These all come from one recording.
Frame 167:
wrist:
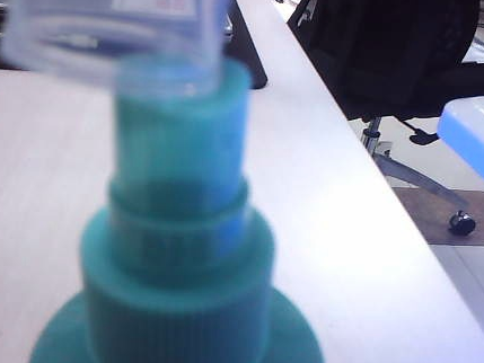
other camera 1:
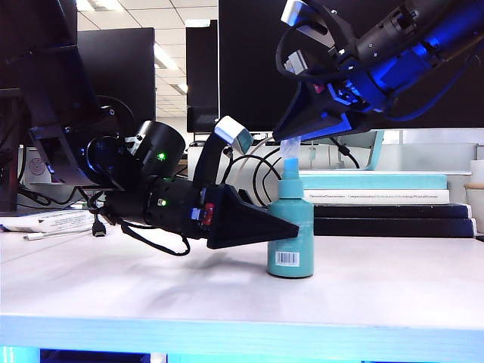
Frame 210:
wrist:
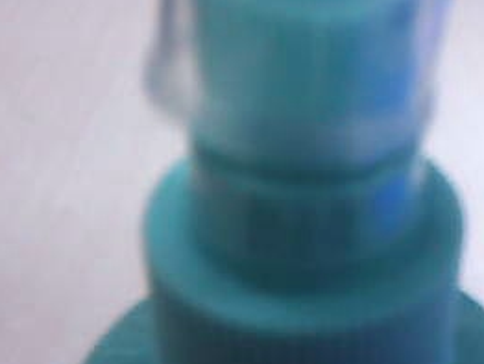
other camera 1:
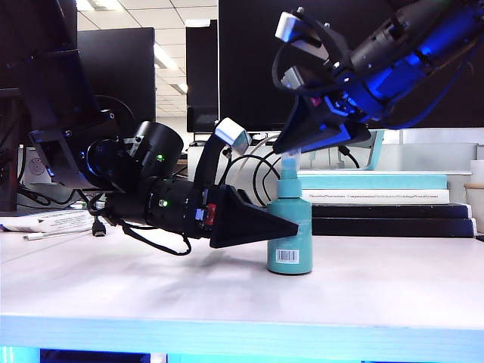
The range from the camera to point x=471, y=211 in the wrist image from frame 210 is 8.5 inches.
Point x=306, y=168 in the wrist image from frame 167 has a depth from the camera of 10.8 inches.
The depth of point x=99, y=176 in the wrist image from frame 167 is 9.6 inches.
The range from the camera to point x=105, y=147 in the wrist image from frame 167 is 10.5 inches.
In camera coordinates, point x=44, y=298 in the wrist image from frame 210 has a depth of 7.6 inches.
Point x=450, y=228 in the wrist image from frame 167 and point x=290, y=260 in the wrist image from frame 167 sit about 57.7 inches from each other.
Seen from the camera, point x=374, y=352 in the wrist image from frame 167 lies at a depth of 6.9 inches.
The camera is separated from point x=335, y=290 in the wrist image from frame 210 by 2.6 inches.
